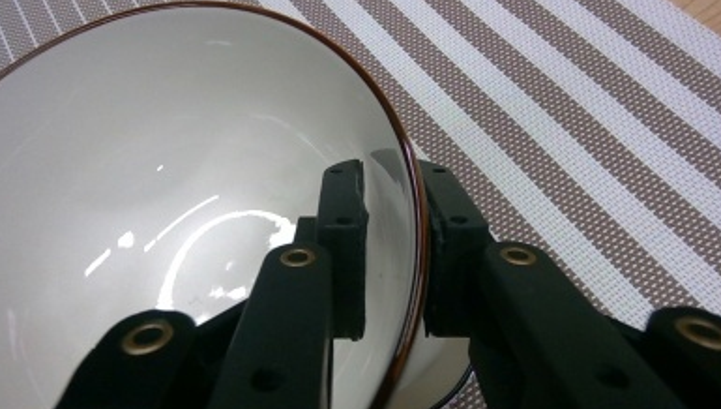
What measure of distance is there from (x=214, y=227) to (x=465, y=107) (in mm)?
103

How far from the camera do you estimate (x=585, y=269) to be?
0.428ft

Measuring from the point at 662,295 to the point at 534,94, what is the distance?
0.081 meters

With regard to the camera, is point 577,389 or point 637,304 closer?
point 577,389

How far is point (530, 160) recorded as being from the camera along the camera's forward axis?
0.147 metres

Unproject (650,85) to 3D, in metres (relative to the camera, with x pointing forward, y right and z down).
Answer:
(0.151, 0.108, -0.044)

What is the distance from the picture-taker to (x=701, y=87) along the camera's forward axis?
0.148 metres

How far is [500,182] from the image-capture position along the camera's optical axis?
0.145 meters

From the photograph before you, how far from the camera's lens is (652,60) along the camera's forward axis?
0.155 metres

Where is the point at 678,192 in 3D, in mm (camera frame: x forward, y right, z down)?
(136, 107, -4)

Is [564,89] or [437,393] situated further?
[564,89]

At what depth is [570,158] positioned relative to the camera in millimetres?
145

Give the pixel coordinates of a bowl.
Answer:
(148,173)

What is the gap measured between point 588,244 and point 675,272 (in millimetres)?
26

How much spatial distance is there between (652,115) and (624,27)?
0.135ft

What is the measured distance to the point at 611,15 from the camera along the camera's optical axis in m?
0.165

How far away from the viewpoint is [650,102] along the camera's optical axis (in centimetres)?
14.9

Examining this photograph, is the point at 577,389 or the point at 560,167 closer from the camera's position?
the point at 577,389
